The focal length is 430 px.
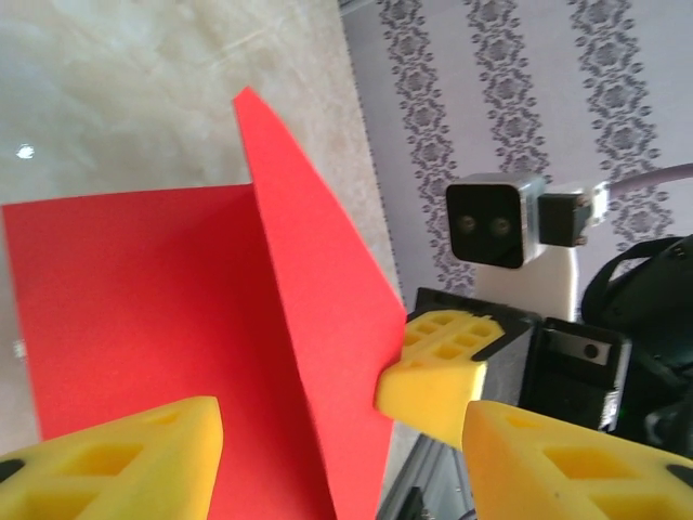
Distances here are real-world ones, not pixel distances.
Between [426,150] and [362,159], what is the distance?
15.7 centimetres

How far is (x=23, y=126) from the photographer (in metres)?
0.202

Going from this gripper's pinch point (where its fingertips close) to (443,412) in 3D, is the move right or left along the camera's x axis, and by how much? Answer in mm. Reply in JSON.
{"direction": "right", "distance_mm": 33}

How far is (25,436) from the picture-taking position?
0.180m

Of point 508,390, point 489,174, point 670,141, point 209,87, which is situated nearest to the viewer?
point 508,390

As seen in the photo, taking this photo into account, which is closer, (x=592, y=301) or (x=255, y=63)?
(x=592, y=301)

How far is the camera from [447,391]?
0.139 meters

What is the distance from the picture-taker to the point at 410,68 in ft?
2.305

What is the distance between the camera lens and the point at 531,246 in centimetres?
17.8

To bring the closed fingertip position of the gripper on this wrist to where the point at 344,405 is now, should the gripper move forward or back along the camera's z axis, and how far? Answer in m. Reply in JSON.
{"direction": "forward", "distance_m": 0.046}

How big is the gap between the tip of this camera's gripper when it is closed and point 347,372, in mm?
44

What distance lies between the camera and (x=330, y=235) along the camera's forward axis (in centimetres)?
13.0

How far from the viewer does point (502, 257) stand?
0.186 m

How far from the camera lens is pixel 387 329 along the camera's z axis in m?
0.143

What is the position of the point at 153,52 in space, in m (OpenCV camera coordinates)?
(-0.126, -0.143, 0.286)

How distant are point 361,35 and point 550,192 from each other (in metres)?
0.663

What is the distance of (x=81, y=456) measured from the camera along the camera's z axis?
0.069 m

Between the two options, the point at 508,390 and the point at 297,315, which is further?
the point at 508,390

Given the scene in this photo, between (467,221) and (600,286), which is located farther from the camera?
(600,286)

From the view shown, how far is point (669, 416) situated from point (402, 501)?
0.383 metres

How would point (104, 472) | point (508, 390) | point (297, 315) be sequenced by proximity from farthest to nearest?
1. point (508, 390)
2. point (297, 315)
3. point (104, 472)

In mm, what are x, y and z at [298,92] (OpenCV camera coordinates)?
(-45, -189, 469)

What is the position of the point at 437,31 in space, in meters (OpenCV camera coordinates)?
(0.158, -0.371, 0.678)

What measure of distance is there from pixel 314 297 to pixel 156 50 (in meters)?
0.253

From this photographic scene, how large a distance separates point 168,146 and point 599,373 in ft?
0.903

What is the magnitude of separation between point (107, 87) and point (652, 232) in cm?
66.7

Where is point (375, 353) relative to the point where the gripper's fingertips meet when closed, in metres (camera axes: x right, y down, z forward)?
(0.011, -0.004, 0.048)
